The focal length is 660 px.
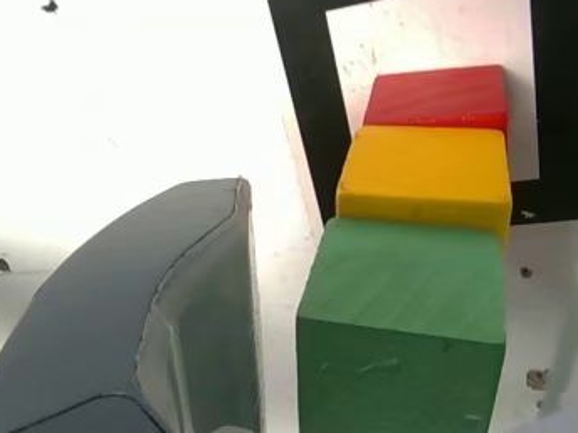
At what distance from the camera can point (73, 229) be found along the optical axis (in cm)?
29.0

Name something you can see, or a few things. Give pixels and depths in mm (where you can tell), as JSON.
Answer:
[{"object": "yellow cube", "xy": [424, 175], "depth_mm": 162}, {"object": "green cube", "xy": [402, 329]}]

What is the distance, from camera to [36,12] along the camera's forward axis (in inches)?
9.39

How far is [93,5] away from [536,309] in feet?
0.665

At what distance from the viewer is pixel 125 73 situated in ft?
0.802

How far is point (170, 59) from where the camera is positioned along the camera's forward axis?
23.8 centimetres

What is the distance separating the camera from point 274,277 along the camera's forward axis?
0.281m

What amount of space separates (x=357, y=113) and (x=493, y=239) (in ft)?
0.332

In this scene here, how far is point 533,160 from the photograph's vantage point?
230mm

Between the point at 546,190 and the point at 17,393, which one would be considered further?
the point at 546,190

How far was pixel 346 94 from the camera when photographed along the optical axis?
232 millimetres

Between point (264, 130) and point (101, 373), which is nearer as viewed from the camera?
point (101, 373)

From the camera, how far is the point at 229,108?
0.243 metres

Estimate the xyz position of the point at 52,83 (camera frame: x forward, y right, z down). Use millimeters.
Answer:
(253, -93, -52)

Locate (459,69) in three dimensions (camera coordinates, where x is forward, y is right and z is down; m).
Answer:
(0.217, 0.054, -0.047)

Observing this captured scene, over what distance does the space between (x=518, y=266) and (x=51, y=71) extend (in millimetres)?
194

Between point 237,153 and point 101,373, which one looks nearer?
point 101,373

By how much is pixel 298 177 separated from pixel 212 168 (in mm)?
34
